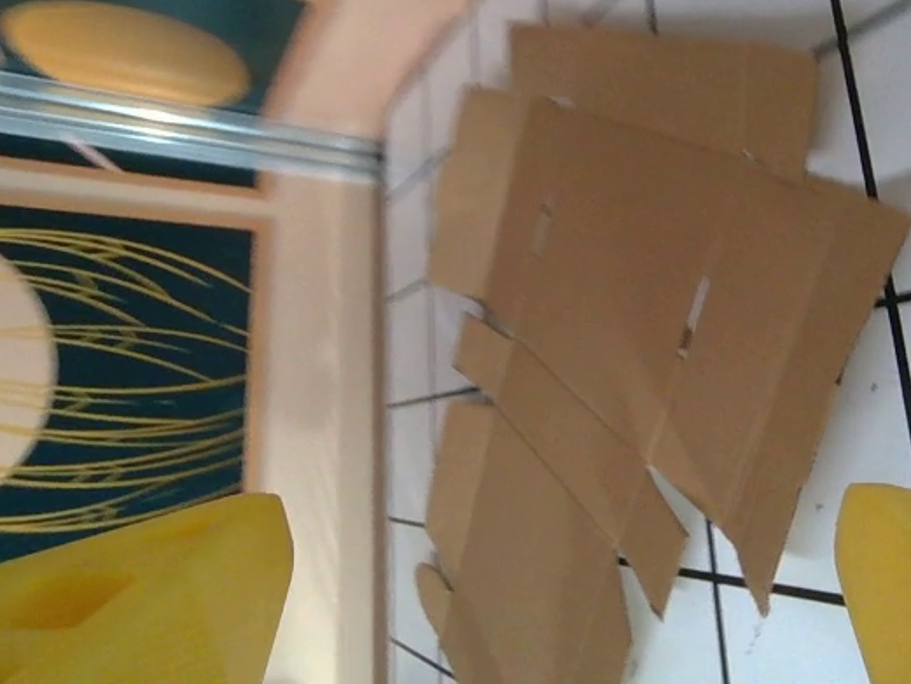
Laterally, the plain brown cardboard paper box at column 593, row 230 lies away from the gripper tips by 2.4 centimeters to the right.
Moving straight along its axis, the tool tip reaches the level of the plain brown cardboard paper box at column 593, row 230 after 28.6 centimeters.
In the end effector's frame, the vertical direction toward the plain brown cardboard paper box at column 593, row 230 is down.
